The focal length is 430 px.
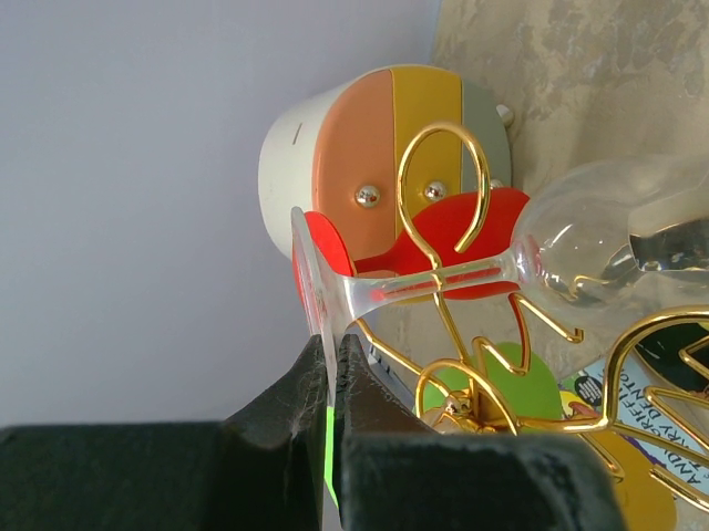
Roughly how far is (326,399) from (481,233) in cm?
22.1

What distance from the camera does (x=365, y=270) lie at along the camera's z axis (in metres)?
0.269

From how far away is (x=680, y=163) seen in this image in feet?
0.495

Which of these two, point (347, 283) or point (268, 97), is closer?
point (347, 283)

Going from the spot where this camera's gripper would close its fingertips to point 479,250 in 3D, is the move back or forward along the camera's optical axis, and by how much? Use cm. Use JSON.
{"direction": "forward", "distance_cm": 13.3}

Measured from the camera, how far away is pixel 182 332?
25.03 inches

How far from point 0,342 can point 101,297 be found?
0.122m

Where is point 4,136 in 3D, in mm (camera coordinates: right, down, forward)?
(-361, -135, 433)

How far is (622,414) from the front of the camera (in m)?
0.404

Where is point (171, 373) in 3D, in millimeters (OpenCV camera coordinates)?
(-291, 161, 660)

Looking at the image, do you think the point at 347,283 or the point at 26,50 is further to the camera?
the point at 26,50

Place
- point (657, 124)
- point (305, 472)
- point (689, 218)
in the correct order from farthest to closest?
point (657, 124) > point (689, 218) > point (305, 472)

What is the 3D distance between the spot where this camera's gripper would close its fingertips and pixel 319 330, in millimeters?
8

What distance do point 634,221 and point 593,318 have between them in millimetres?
37

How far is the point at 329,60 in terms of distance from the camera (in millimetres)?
548

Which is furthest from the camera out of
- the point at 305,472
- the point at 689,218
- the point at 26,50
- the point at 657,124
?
the point at 26,50

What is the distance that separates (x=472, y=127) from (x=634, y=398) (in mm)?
299

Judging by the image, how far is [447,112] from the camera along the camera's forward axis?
0.416 metres

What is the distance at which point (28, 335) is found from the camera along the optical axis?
0.533m

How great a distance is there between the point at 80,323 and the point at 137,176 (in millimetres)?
214

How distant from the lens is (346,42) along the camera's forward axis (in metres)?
0.546

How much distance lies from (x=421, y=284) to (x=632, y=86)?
354 mm

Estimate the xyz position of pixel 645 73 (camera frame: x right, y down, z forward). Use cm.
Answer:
(24.4, -16.8, 36.4)

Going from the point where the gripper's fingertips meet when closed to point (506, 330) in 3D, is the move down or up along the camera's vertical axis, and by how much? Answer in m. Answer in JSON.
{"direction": "down", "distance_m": 0.052}

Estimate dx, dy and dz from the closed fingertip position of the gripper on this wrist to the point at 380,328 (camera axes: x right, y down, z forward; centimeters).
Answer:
(4.6, 8.5, 65.7)

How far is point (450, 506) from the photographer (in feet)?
0.098

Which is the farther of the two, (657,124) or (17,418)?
(17,418)
